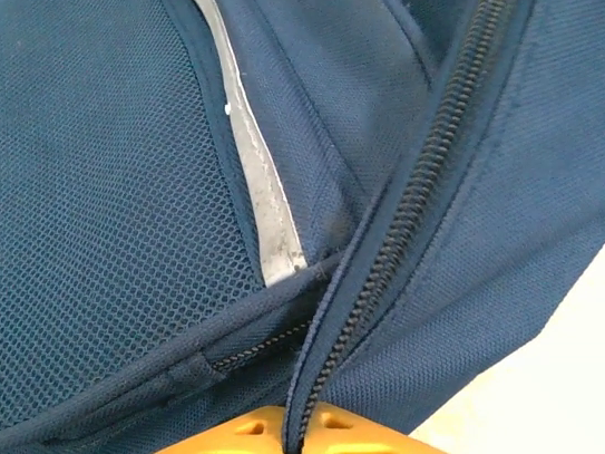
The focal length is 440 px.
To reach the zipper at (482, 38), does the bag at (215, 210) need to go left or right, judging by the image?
right
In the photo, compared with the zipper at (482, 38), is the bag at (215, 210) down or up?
down
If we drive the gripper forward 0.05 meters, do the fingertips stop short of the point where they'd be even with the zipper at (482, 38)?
no
